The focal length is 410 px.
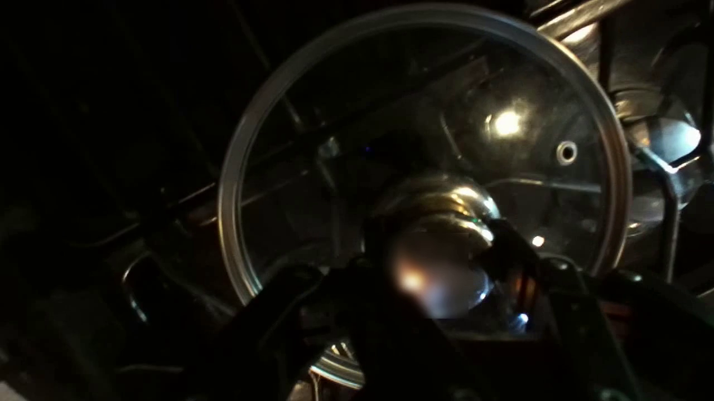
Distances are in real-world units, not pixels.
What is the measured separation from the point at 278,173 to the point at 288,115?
3.4 cm

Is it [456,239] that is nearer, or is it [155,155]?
[456,239]

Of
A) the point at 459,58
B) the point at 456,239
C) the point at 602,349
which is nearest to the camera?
the point at 602,349

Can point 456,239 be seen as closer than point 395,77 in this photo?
Yes

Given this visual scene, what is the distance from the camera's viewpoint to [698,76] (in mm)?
250

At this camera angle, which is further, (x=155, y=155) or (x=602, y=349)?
(x=155, y=155)

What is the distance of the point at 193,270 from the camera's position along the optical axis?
0.811 ft

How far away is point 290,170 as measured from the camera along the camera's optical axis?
238 mm

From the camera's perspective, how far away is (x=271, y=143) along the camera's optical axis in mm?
233

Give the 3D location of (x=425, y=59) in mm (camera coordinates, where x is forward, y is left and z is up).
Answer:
(227, -36, 79)

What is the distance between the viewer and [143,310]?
0.839ft

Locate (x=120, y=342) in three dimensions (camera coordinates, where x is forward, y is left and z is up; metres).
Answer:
(0.275, 0.160, -0.095)

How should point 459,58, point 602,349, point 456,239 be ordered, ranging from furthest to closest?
point 459,58 > point 456,239 > point 602,349

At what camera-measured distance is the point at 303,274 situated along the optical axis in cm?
11.7

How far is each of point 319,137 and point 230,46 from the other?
6.7cm

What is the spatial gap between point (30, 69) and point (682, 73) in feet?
1.202

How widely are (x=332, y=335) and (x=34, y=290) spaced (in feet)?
0.792

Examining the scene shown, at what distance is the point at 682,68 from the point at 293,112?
9.32 inches

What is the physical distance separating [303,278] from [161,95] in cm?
15.8

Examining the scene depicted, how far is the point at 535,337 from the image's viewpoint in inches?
3.90

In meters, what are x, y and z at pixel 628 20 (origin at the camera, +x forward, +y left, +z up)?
(0.240, -0.158, 0.107)

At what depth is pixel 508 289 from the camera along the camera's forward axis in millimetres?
144

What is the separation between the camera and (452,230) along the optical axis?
14.7cm
